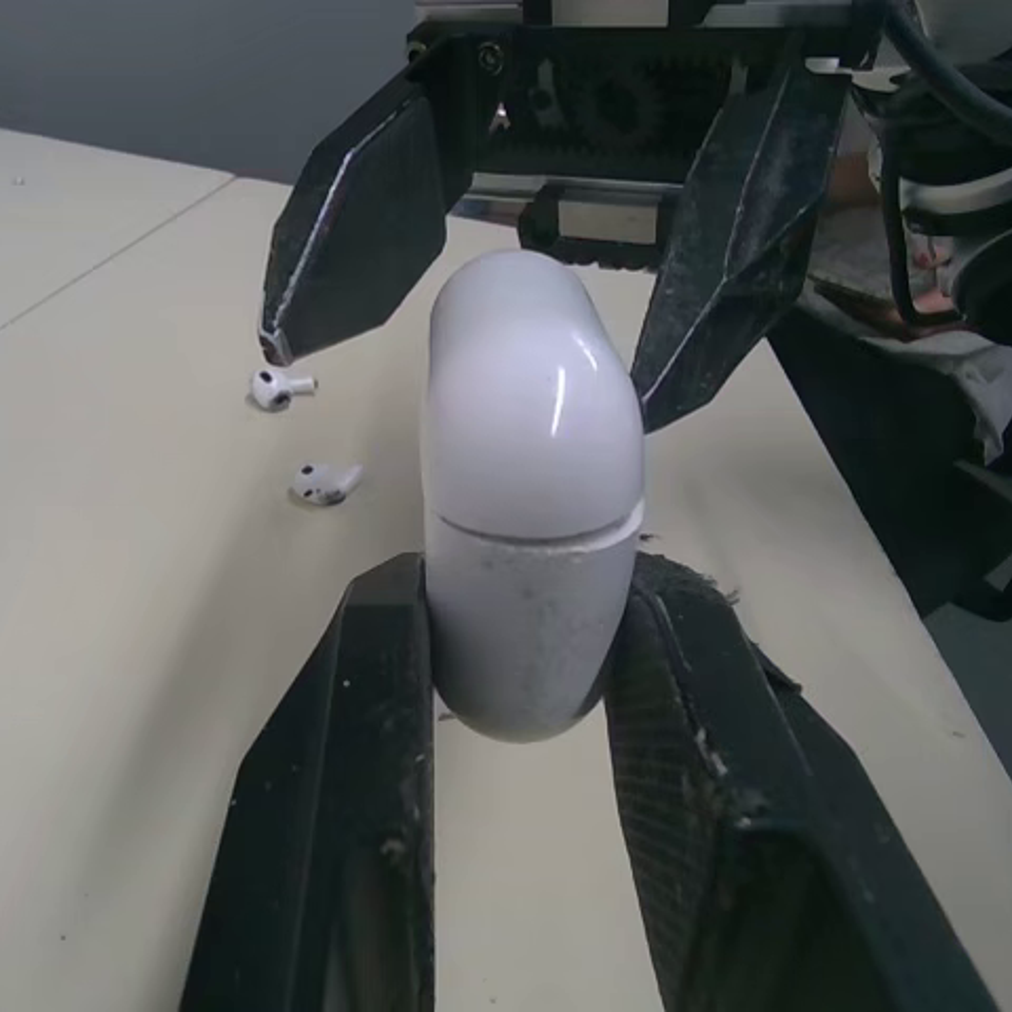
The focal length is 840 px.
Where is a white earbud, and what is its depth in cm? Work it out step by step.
Pixel: (275, 388)
Endpoints: (251, 390), (315, 390)
Apparent span = 315 - 251 = 64 px
True span: about 2.8 cm
Depth = focal length * true span / apparent span = 840 * 2.8 / 64 = 36.8 cm
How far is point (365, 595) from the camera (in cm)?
7.9
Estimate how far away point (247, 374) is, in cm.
36.0
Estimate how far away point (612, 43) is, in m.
0.14
